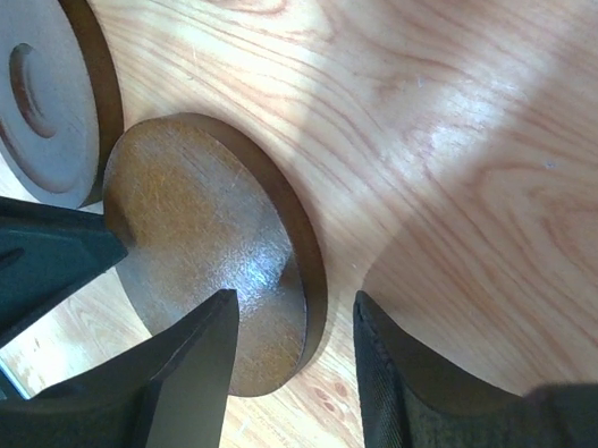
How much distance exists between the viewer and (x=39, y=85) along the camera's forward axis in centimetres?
21.9

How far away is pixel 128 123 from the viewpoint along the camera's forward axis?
0.196 meters

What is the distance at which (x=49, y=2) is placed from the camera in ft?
0.610

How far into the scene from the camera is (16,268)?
181mm

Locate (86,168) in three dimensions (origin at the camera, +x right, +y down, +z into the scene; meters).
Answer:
(-0.089, -0.023, 0.208)

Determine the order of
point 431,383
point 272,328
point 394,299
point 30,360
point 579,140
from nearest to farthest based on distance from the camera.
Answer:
point 431,383 < point 579,140 < point 394,299 < point 272,328 < point 30,360

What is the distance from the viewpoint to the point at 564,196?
0.344 ft

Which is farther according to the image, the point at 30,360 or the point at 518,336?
the point at 30,360

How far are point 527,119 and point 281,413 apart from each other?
145 millimetres

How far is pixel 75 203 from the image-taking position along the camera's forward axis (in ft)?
0.731

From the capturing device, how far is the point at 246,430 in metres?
0.215

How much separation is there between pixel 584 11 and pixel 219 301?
104 millimetres

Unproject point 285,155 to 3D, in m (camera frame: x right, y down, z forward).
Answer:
(-0.004, -0.021, 0.151)

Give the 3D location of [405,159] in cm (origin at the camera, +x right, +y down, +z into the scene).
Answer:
(2.8, -1.7, 12.6)

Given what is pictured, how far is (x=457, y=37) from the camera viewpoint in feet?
0.356

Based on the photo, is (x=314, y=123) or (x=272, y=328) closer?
(x=314, y=123)

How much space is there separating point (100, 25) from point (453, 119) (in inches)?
5.63

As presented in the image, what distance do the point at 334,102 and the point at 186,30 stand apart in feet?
0.199

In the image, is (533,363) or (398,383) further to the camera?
(533,363)

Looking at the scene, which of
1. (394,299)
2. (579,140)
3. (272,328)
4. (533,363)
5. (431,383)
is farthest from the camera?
(272,328)

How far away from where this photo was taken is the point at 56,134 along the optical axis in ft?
0.718

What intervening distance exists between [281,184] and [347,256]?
30 mm

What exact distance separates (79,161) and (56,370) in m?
0.203
